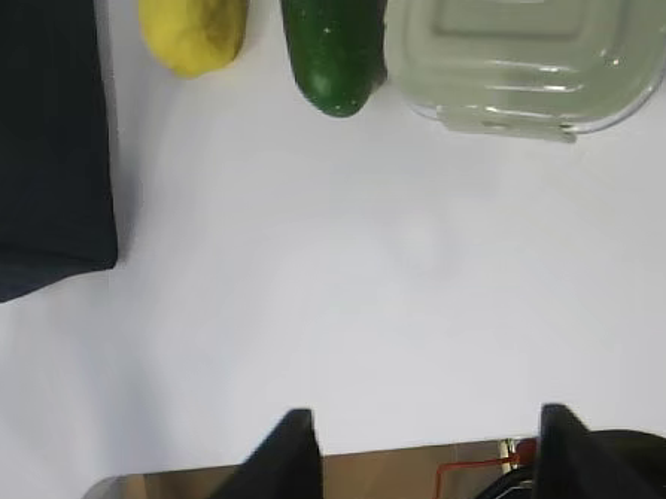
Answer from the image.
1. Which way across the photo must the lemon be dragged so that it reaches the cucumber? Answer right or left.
right
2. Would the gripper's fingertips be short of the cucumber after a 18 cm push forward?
yep
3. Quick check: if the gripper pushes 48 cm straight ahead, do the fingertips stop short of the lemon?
nope
